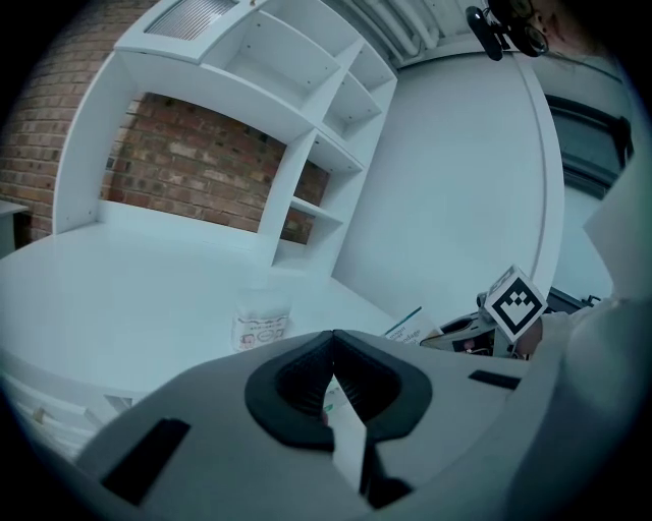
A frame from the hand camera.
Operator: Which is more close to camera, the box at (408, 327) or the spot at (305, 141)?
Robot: box at (408, 327)
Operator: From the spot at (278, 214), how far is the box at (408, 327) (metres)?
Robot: 0.463
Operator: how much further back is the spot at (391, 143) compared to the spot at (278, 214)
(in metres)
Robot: 0.379
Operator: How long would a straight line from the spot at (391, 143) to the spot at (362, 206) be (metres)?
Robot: 0.489
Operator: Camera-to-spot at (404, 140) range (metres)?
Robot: 0.784
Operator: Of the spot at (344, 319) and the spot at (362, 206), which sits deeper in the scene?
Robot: spot at (362, 206)
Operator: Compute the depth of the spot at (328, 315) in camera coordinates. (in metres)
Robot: 0.343
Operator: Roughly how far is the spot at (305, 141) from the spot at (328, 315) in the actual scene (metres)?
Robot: 0.538
